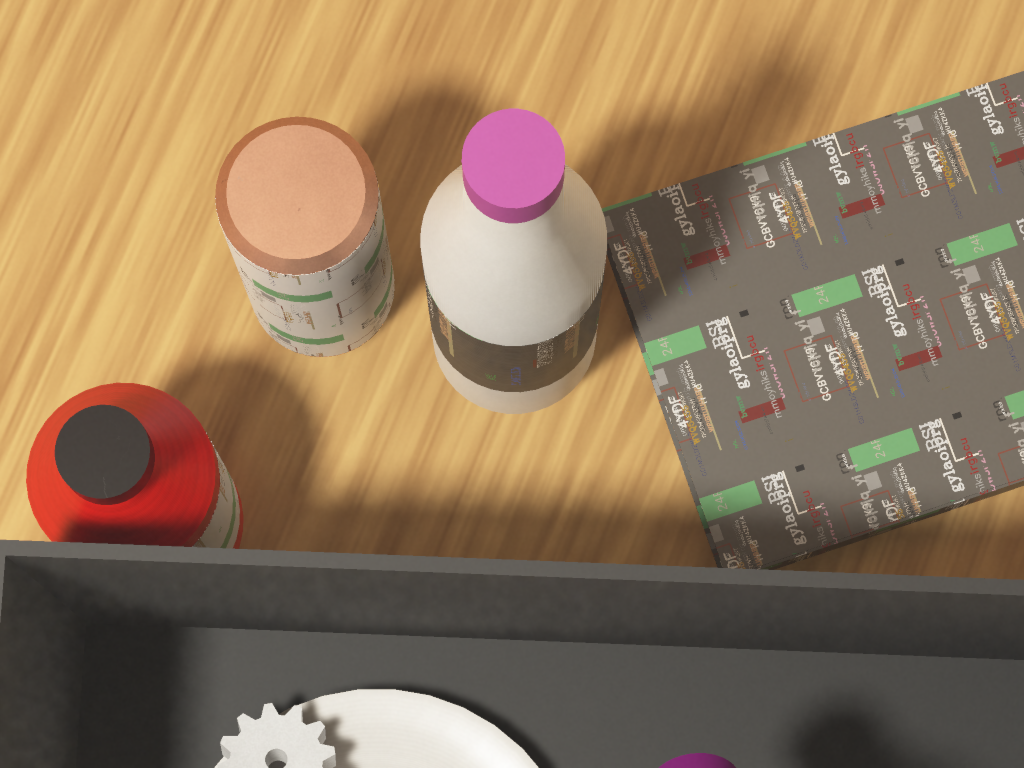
Q: Let me know the depth of the bottle at (131, 473). Reply in plain English.
A: That's 90.9 centimeters.
Q: Range to the can at (307, 234)? Reply in plain English.
A: 93.3 centimeters, roughly.
Q: Determine the distance from the can at (307, 234) to the bottle at (131, 473). Reply in plain English.
A: roughly 9.6 centimeters
